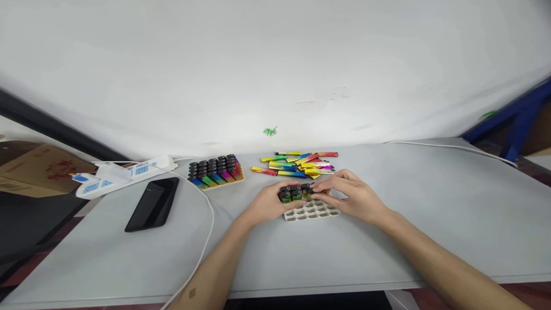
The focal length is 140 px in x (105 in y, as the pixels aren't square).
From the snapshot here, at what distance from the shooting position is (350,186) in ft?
0.744

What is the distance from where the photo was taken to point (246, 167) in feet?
1.425

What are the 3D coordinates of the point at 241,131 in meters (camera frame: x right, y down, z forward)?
(-0.110, -0.100, 0.466)

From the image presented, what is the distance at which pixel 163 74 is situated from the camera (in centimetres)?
43.3

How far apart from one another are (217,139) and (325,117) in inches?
14.07

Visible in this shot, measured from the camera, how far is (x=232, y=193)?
37.3 cm

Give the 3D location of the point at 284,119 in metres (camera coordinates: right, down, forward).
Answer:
(0.028, -0.141, 0.430)

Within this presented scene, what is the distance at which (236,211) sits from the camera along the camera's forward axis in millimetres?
340

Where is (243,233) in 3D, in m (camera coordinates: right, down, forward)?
(-0.056, 0.181, 0.253)

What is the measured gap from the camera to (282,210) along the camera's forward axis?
0.269m

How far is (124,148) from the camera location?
0.503 metres

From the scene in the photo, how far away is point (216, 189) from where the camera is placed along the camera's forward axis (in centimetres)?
38.3

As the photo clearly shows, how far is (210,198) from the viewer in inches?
14.61
